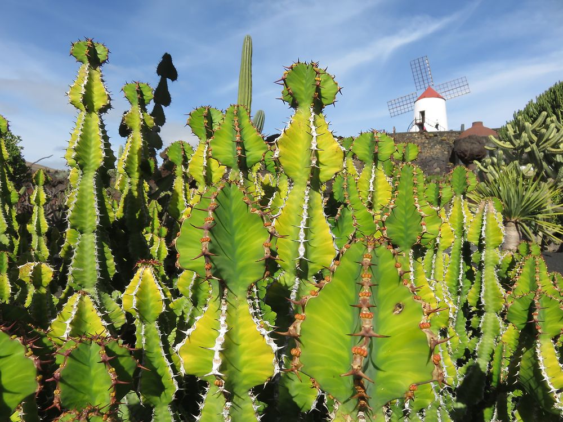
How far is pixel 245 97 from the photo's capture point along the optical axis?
955 cm

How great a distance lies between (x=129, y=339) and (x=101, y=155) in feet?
5.44

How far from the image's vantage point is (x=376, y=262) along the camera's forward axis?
4.41ft

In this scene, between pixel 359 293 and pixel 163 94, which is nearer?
pixel 359 293

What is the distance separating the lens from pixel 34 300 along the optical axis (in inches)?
117

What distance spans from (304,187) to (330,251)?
41 cm

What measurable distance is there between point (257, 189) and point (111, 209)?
1353 millimetres

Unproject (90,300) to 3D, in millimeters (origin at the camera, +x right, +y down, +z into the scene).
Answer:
(-1078, 506, 2242)

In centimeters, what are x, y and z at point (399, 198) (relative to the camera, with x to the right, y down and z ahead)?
(76, -8, 255)

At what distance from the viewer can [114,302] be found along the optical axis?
3.19 meters

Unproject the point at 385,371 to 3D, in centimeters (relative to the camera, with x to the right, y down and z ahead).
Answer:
(35, 54, 133)

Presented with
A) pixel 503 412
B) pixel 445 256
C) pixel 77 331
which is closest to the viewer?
pixel 77 331

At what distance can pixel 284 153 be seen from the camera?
7.65ft

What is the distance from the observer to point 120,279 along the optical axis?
4195 millimetres

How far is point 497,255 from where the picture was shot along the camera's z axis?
12.5 feet

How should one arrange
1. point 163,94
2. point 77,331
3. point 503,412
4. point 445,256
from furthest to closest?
point 163,94, point 445,256, point 503,412, point 77,331

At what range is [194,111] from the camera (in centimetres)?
388

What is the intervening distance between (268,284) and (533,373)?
5.27 ft

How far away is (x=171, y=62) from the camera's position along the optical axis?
20.9ft

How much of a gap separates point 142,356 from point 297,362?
4.02ft

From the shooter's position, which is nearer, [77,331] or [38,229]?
[77,331]

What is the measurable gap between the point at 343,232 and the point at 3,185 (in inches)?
158

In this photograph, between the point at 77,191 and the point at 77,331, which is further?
the point at 77,191
